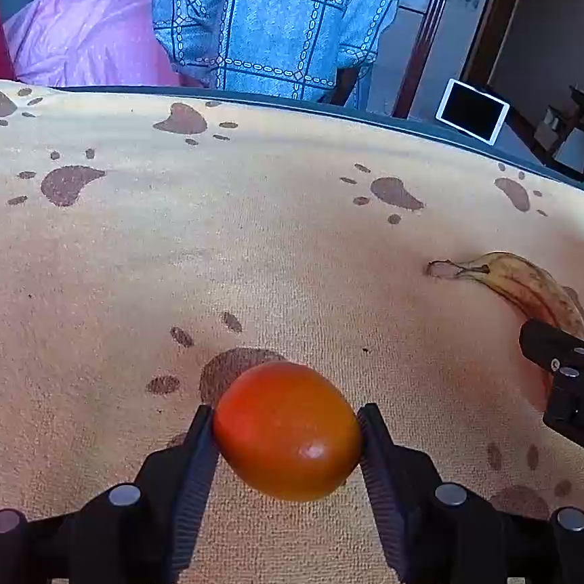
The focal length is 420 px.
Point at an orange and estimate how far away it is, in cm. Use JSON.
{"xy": [285, 429], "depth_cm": 9.9}
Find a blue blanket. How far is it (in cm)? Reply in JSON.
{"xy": [263, 3], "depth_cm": 45.2}
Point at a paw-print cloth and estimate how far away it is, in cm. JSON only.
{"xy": [63, 269], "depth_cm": 18.7}
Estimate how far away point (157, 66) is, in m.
0.772
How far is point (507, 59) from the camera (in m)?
3.674
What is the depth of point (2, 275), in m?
0.176
